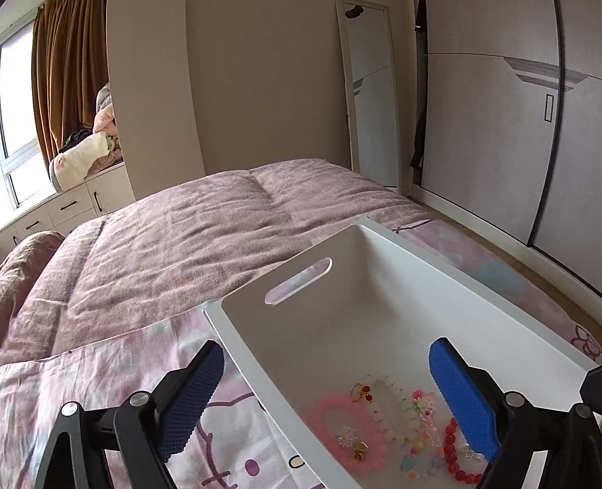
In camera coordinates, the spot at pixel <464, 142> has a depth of 53.7 inches.
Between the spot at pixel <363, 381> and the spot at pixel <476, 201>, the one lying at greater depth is the spot at pixel <476, 201>.
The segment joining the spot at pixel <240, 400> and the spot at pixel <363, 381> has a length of 4.8 inches.
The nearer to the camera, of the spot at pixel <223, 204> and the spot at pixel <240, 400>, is the spot at pixel <240, 400>.
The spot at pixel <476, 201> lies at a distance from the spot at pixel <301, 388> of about 63.8 inches.
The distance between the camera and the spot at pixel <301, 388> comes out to 9.6 inches.
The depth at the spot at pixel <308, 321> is 11.5 inches.
